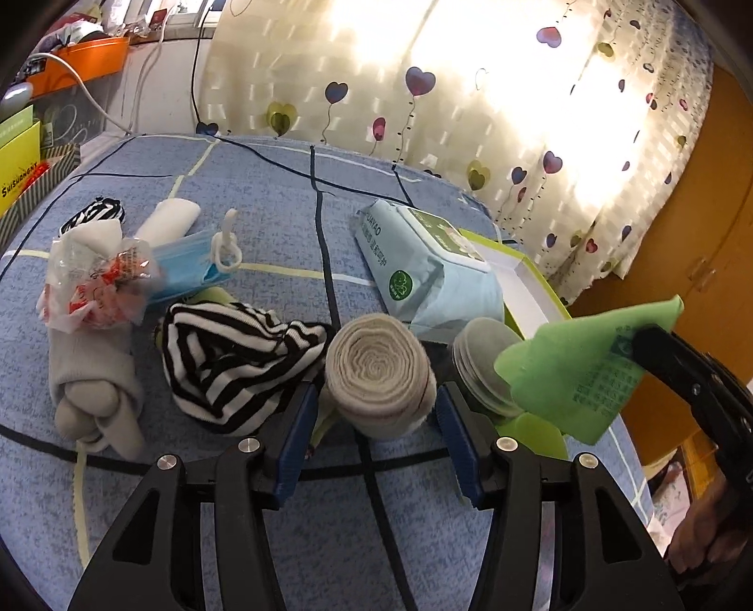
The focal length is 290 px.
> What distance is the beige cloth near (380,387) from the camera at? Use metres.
0.110 m from the camera.
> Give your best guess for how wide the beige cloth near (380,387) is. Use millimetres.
Close to 50 mm.
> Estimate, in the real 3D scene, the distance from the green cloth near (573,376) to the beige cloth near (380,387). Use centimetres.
About 8.6 cm, straight-line.
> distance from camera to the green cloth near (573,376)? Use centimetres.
I'd say 10.4 cm.
